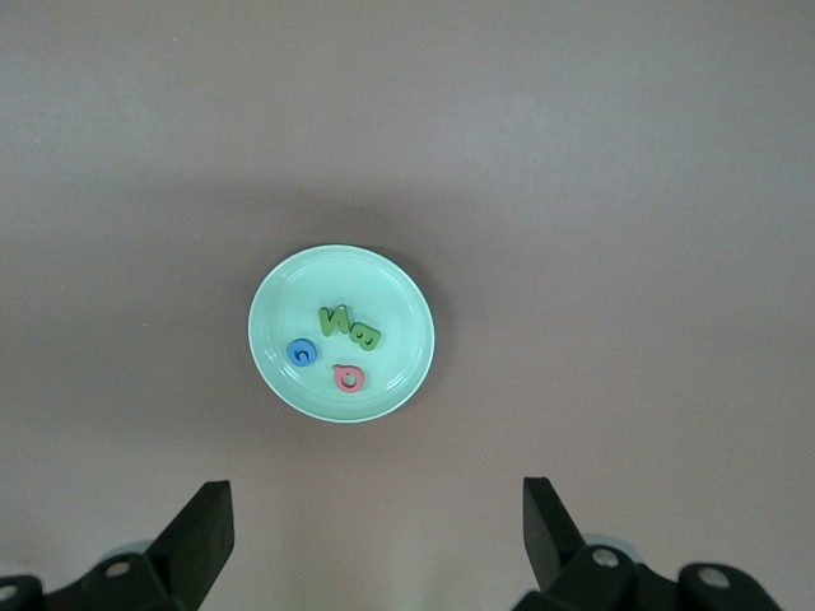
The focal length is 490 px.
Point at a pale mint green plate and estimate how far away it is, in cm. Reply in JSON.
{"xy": [324, 276], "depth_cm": 52.6}
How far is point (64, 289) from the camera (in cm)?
55.2
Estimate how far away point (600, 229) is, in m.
0.497
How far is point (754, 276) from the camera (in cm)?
49.9
